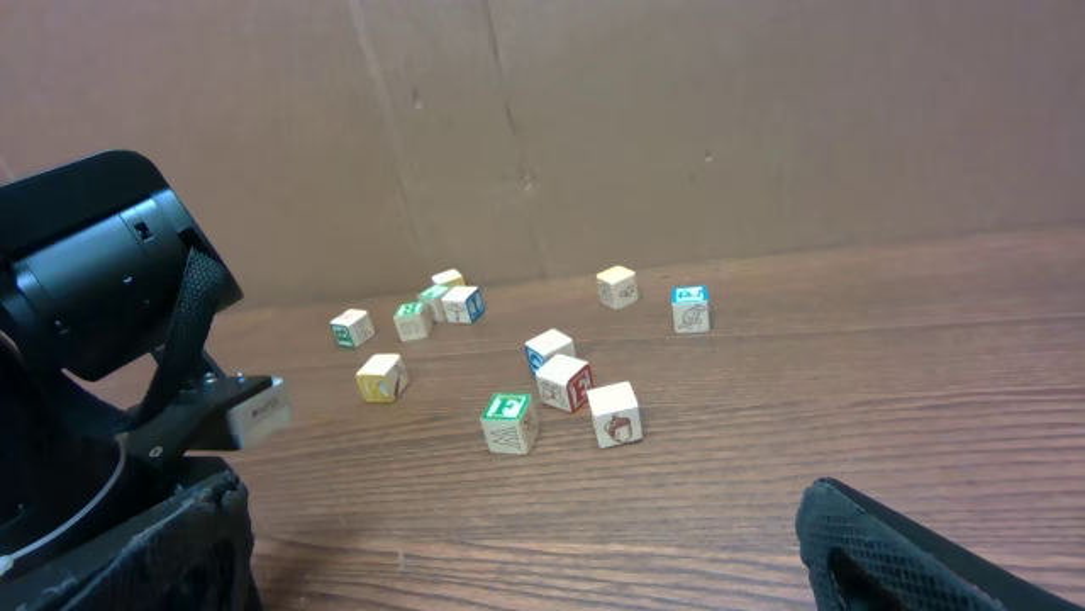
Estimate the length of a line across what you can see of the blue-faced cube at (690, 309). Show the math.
Actual span ≈ 4.0 cm
Edge pixels: (690, 285), (690, 331)
Apparent span = 331 - 285 = 46 px
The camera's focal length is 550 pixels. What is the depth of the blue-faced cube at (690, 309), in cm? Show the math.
Distance from the camera = focal length · actual span / apparent span = 550 · 4.0 / 46 = 47.8 cm
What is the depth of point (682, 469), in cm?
34.3
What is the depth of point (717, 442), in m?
0.358
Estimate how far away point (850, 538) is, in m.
0.081
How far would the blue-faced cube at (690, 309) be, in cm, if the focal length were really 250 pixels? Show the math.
Distance from the camera = focal length · actual span / apparent span = 250 · 4.0 / 46 = 21.7 cm
